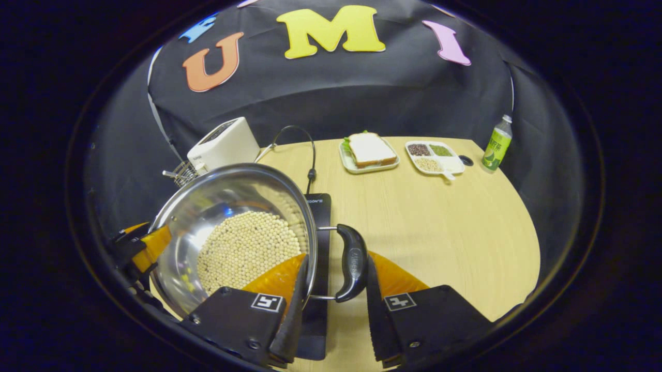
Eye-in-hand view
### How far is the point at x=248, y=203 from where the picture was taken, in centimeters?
Maybe 23.5cm.

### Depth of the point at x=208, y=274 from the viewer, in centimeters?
Its depth is about 15.6cm.

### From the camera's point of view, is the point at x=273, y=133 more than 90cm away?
no

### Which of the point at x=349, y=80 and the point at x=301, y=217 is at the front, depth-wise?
Going with the point at x=301, y=217.

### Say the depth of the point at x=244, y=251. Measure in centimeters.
Close to 18.6cm.

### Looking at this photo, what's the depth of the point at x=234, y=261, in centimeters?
I'd say 17.5cm.

